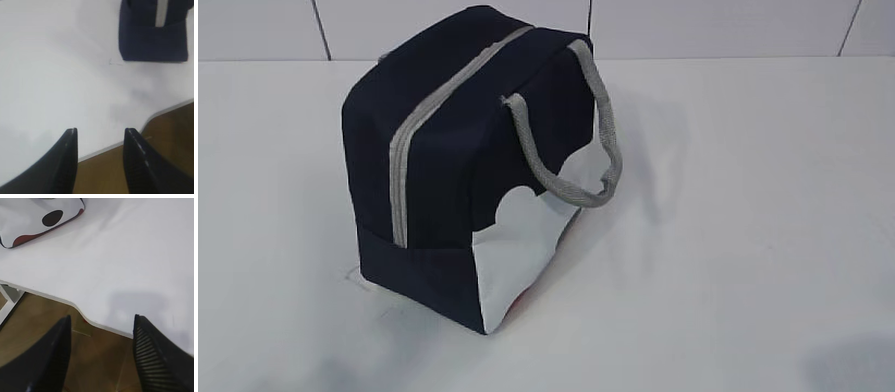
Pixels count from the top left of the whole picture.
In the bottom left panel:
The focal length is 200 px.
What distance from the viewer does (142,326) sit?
10.2 cm

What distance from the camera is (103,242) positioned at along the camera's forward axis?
0.451m

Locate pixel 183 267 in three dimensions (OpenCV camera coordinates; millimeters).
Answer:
(176, -56, 398)

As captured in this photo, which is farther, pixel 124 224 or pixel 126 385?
pixel 126 385

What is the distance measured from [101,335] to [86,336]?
0.277ft

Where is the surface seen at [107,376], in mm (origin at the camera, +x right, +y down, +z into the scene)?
(53, 414, 1030)

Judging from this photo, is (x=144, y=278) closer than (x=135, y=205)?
Yes

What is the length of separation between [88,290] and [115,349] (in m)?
0.799

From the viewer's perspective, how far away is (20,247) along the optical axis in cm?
45.4

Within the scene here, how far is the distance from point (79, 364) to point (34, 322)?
1.242ft

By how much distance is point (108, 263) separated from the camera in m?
0.414

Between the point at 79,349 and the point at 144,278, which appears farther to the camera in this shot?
the point at 79,349

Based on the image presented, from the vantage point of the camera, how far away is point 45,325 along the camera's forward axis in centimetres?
120.6

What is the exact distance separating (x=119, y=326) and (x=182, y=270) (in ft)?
0.586

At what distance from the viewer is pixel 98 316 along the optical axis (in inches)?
13.61

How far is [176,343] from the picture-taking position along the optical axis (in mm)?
313

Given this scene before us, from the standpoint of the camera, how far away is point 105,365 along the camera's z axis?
1061 millimetres

